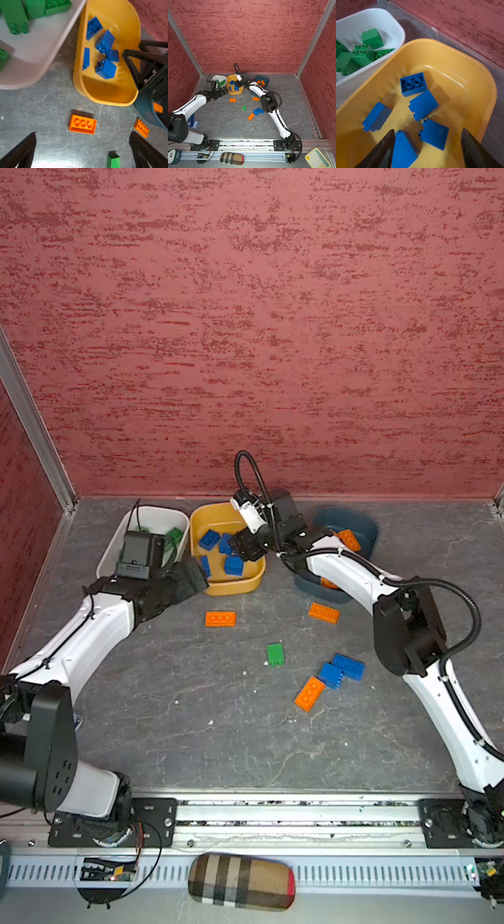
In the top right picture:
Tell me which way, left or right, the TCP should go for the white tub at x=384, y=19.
Should be left.
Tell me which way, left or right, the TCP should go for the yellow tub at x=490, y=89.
Should be right.
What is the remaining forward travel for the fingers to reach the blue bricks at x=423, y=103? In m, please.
It's 0.06 metres.
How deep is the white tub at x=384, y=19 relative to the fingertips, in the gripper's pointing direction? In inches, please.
Estimated 8 inches.
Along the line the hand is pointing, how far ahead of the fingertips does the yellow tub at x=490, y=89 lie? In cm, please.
It's 5 centimetres.
